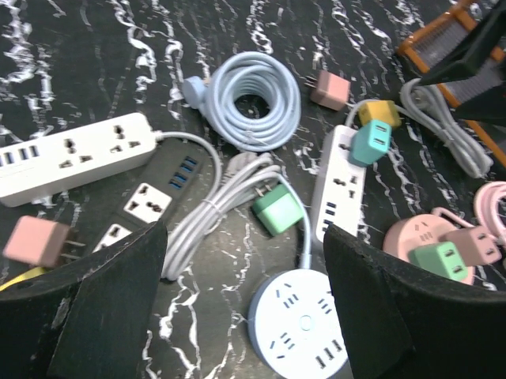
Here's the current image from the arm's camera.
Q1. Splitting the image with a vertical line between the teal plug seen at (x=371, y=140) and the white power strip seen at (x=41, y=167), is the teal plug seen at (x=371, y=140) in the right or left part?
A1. right

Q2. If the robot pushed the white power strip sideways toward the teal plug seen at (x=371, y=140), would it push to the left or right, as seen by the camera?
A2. right

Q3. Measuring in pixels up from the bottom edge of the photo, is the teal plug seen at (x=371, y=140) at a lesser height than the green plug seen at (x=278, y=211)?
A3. no

